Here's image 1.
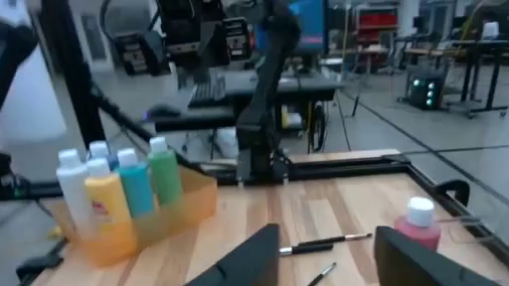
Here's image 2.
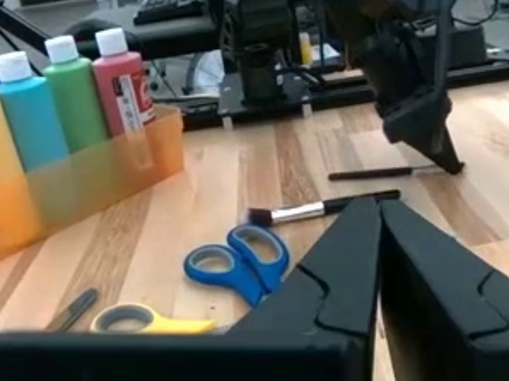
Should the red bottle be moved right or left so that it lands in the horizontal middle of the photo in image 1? left
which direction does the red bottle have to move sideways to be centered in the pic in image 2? right
